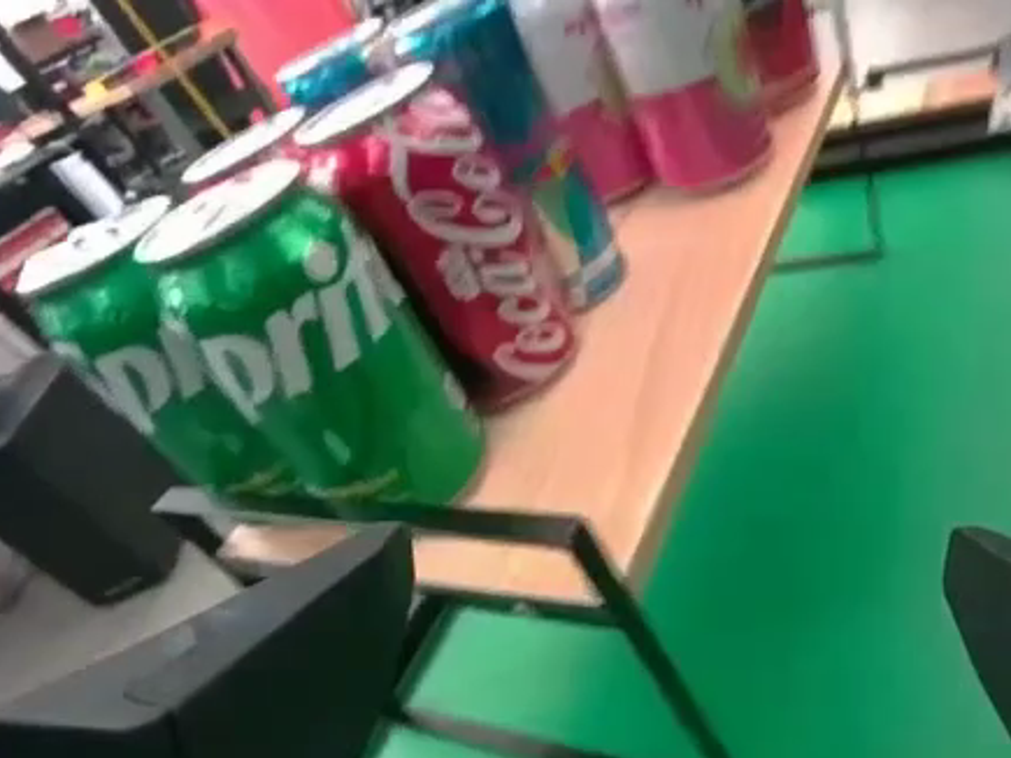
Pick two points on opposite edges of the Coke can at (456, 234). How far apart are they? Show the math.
Actual size ≈ 12.5 cm
Edges: (353, 94), (558, 373)
Size in pixels = sqrt((558 - 353)^2 + (373 - 94)^2) = 346 px
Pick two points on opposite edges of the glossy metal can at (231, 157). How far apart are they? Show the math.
Actual size ≈ 4.9 cm
Edges: (182, 182), (298, 124)
Size in pixels = sqrt((298 - 182)^2 + (182 - 124)^2) = 130 px
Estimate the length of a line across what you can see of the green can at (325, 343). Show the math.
Actual size ≈ 6.3 cm
Edges: (241, 411), (398, 287)
Size in pixels = sqrt((398 - 241)^2 + (411 - 287)^2) = 200 px
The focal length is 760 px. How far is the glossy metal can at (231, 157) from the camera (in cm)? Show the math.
Distance from the camera = focal length * actual size / size in pixels = 760 * 4.9 / 130 = 28.6 cm
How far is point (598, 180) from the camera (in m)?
0.411
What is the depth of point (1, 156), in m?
2.649
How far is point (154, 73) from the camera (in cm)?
329.5
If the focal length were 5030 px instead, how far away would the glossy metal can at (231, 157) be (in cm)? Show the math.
Distance from the camera = focal length * actual size / size in pixels = 5030 * 4.9 / 130 = 189.6 cm
